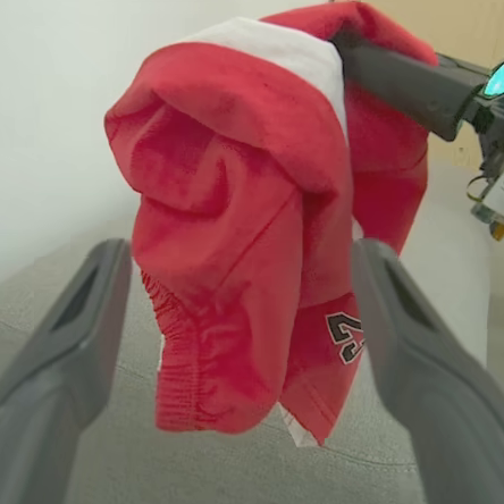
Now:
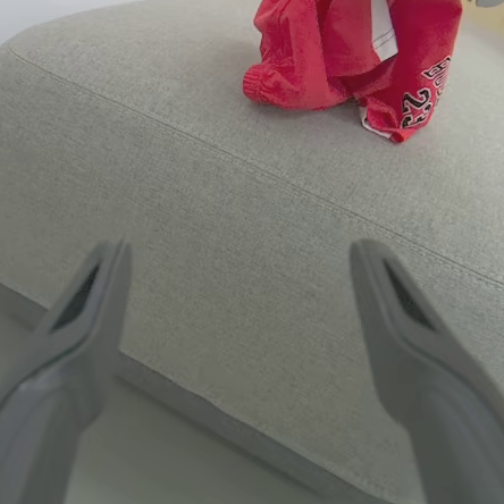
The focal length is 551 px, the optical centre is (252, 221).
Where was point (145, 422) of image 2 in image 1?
out of view
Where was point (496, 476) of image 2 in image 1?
on the gripper
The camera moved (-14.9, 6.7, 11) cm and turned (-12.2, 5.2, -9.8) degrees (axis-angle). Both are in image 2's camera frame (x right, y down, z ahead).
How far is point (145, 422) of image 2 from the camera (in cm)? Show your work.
In image 1: out of view, so can't triangulate
Depth ≈ 61.2 cm
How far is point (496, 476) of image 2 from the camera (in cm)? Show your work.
In image 1: it moves with the camera, so can't triangulate
Depth ≈ 5.8 cm
